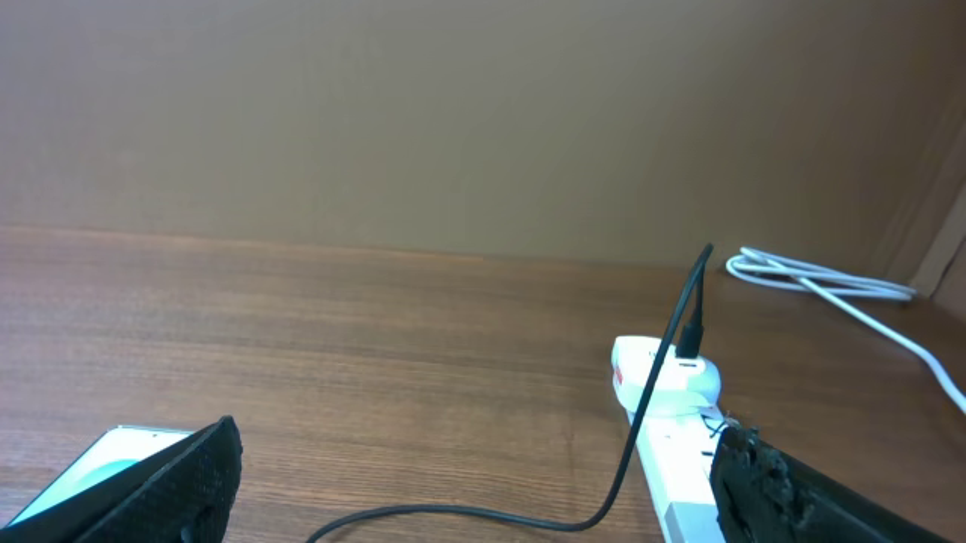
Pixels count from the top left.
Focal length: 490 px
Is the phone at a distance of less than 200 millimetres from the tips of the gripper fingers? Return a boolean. False
